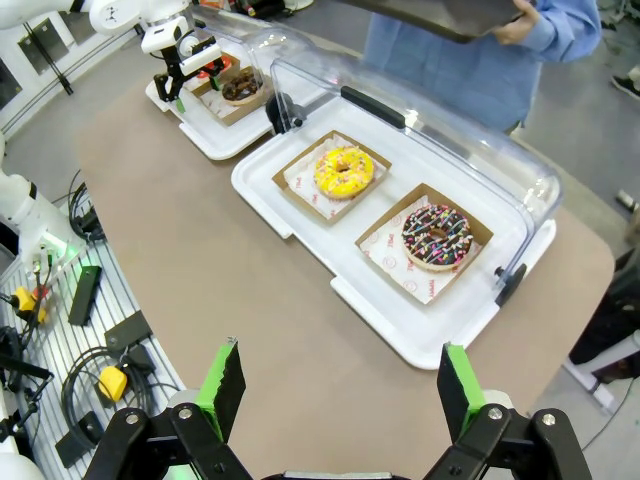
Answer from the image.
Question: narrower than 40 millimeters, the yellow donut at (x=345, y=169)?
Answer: No

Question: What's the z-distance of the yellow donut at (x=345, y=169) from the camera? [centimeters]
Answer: 55.3 centimeters

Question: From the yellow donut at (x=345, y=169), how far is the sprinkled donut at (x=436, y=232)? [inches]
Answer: 7.1 inches

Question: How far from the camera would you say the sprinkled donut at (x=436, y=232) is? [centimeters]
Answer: 45.9 centimeters

